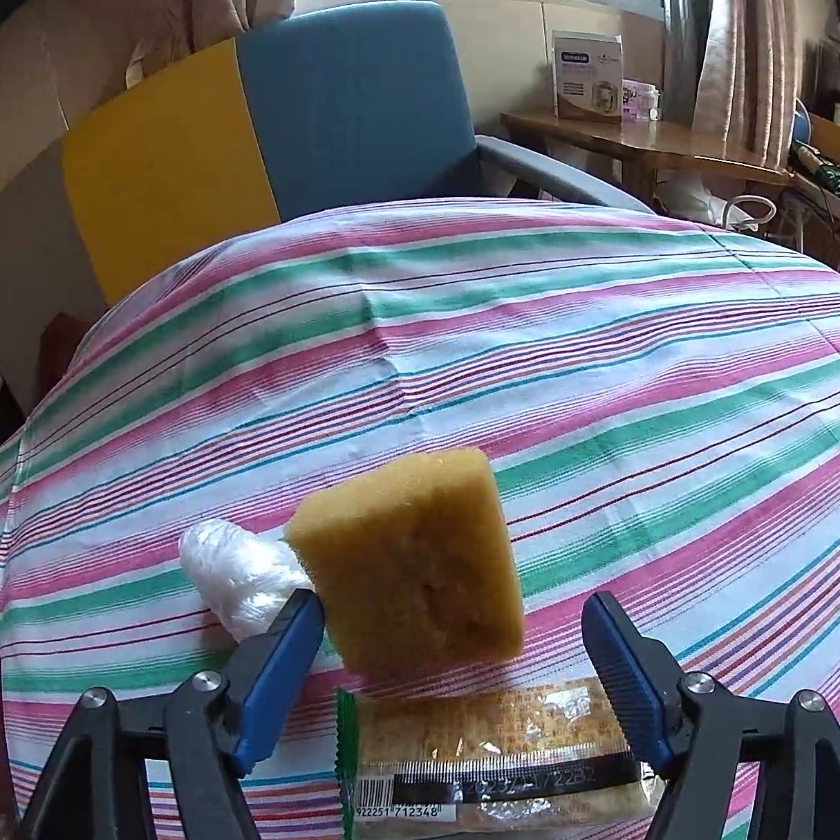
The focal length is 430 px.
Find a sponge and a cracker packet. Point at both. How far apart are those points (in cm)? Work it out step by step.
Sponge: at (403, 550), depth ≈ 10.9 cm
Cracker packet: at (537, 756), depth ≈ 9.6 cm
Difference in the image plane ≈ 6.7 cm
Depth difference = 10.9 − 9.6 = 1.3 cm
Straight-line distance = √(difference in the image plane² + depth difference²) = √(6.7² + 1.3²) = 6.8 cm
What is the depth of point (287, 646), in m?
0.09
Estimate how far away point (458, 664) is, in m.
0.13
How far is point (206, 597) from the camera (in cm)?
13.4
